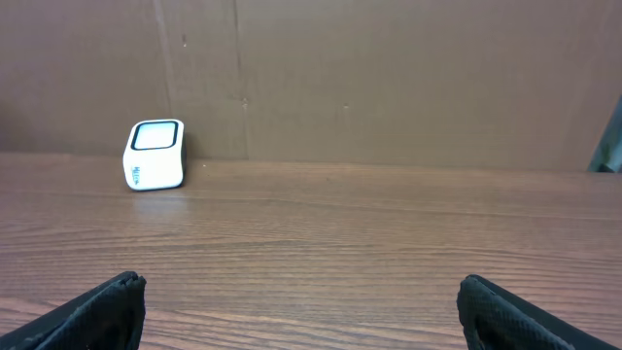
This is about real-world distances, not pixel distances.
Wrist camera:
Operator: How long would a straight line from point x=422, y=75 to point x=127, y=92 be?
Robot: ~554 millimeters.
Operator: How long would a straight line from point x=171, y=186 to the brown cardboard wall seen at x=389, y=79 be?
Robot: ~417 millimeters.
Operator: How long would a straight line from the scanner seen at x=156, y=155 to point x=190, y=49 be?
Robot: ~204 millimeters.
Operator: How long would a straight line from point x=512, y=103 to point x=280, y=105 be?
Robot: ~414 millimeters.
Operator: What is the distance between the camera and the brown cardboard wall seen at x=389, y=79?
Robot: ~552 millimeters.
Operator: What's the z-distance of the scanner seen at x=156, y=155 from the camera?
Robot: ~509 millimeters.
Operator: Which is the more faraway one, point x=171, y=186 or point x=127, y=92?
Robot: Point x=127, y=92.
